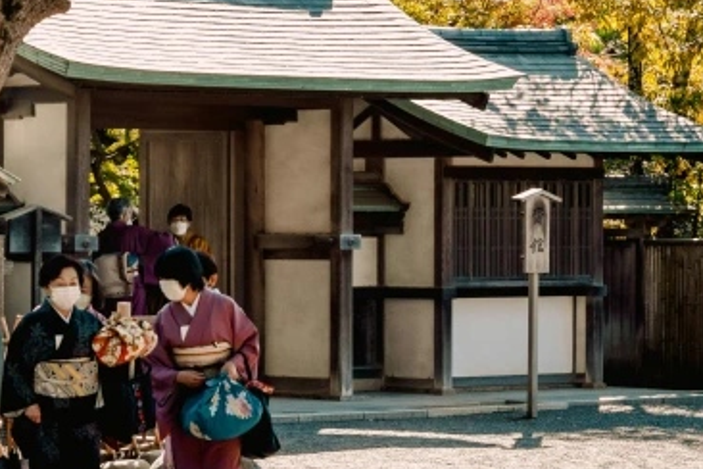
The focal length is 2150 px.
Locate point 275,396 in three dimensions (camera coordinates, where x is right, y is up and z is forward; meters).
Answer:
(-0.75, -1.59, 21.10)

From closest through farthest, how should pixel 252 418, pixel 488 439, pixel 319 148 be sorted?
pixel 252 418 → pixel 488 439 → pixel 319 148

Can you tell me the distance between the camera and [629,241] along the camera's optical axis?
24940mm

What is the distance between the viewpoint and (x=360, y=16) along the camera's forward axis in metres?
21.7

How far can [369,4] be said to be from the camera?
22.0 m

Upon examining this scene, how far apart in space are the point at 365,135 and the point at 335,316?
2500mm

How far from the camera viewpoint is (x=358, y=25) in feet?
70.3

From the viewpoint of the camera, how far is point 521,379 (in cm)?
2278

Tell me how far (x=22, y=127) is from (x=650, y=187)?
8913 millimetres

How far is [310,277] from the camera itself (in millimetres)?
21193

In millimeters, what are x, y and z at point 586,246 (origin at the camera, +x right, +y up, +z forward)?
(2530, -134, 23160)

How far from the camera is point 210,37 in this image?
20432 mm

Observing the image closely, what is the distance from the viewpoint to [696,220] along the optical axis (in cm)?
2770

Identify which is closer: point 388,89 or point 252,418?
point 252,418

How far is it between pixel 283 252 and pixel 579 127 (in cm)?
361

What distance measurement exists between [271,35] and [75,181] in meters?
2.97

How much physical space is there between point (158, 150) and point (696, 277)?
668 centimetres

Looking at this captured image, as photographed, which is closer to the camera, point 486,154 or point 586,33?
point 486,154

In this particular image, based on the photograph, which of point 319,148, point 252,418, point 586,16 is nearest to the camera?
point 252,418

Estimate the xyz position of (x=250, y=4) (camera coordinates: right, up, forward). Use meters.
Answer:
(-1.02, 2.31, 21.57)

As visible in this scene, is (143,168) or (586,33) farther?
(586,33)

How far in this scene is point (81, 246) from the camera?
18.4 meters

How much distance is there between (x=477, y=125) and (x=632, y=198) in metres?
4.11
